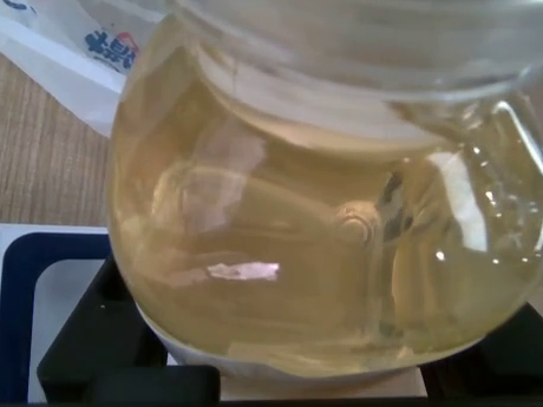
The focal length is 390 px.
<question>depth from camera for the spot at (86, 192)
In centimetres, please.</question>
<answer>approximately 21.3cm</answer>
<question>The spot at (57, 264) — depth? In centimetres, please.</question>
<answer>approximately 13.9cm</answer>
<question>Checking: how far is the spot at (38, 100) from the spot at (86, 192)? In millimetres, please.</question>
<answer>approximately 58mm</answer>
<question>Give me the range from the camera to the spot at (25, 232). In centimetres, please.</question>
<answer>approximately 13.7cm</answer>
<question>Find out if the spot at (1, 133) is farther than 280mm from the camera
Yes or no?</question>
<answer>no</answer>
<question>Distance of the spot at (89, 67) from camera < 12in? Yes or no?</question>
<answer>yes</answer>
